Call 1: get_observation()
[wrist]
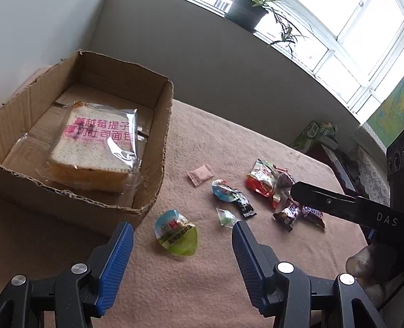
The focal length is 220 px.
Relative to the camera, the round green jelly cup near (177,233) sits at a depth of 0.210 metres.
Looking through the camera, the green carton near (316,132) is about 1.055 metres away.
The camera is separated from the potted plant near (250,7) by 0.655 metres.
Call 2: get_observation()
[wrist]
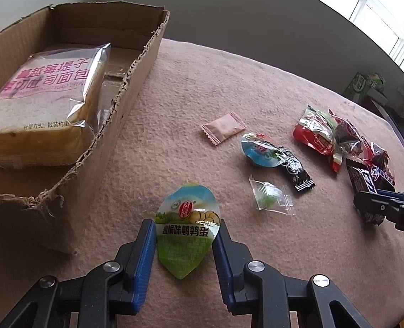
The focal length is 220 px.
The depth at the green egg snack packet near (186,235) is 0.108 metres.
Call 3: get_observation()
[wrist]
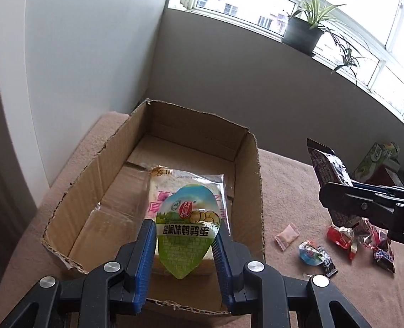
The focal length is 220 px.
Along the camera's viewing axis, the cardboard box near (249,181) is 0.265 metres out.
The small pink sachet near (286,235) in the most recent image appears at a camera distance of 0.270 metres.
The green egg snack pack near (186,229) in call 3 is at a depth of 0.109 metres.
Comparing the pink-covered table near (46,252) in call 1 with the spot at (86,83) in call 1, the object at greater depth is the spot at (86,83) in call 1.
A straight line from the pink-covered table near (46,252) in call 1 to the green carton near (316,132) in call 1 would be 1.207 metres long.
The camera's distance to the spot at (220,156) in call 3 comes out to 0.351 metres.
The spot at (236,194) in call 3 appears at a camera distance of 0.291 metres.
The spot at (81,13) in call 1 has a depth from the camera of 0.407 metres.
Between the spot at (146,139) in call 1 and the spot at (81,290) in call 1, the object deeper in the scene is the spot at (146,139) in call 1.
